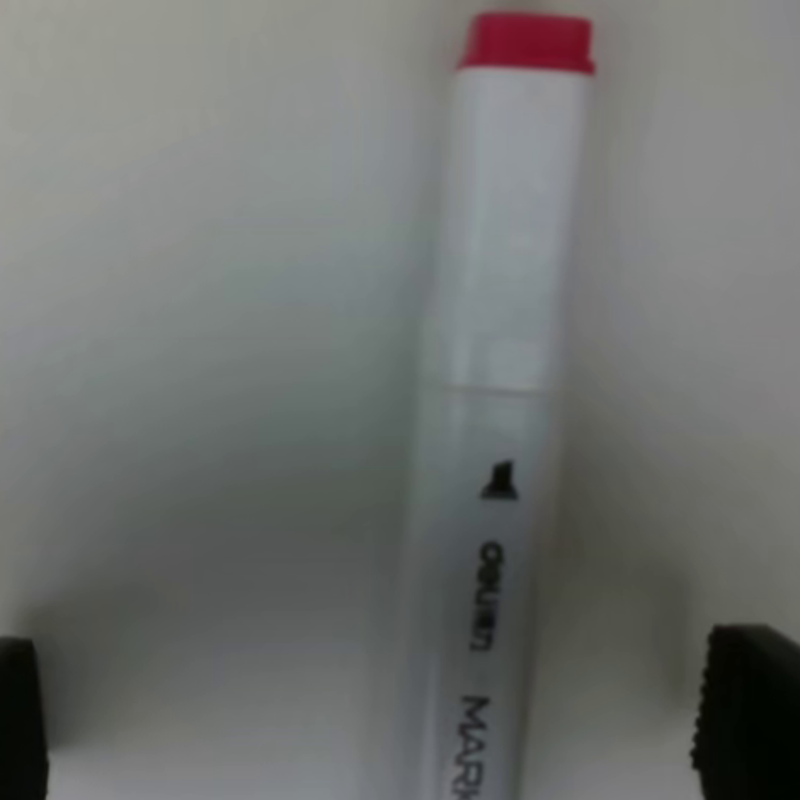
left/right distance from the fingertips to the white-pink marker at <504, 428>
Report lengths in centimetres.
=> right: 1.3
